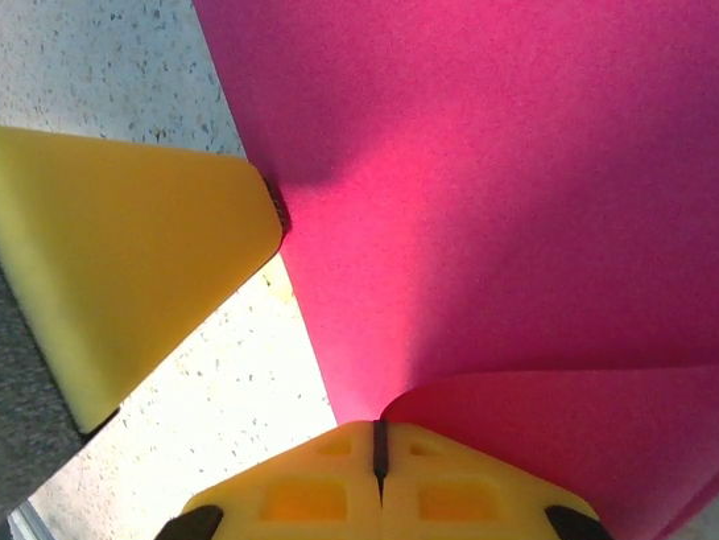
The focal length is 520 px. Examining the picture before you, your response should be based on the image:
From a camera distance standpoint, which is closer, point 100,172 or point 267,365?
point 100,172

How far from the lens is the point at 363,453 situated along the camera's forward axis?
77 mm

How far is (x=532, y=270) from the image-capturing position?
3.01 inches

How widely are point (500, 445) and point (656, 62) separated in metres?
0.060

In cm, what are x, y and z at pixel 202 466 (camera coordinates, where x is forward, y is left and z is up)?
(18.2, 5.4, -6.8)

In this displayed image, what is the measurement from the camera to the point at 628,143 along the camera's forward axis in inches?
2.49

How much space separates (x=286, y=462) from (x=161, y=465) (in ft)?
0.525

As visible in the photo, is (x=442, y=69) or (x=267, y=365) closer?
(x=442, y=69)

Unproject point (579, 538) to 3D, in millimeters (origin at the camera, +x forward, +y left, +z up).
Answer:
(55, -24, -29)

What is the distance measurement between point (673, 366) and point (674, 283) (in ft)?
0.037

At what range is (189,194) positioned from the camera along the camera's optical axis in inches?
3.04

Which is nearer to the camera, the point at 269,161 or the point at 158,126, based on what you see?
the point at 269,161

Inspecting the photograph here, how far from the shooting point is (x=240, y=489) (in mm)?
67

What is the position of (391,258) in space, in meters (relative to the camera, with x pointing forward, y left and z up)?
(0.095, -0.006, 0.002)

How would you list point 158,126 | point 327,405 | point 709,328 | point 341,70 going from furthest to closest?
1. point 158,126
2. point 327,405
3. point 341,70
4. point 709,328

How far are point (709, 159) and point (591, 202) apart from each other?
0.047ft

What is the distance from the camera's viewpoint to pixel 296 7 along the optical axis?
9.5cm

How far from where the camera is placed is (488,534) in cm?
5.7

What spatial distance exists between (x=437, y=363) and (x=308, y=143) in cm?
4.9

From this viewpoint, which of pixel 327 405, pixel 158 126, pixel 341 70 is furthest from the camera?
pixel 158 126

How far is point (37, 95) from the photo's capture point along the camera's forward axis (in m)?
0.209

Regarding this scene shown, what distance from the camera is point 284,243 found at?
4.51 inches

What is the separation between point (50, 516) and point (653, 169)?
0.502 meters
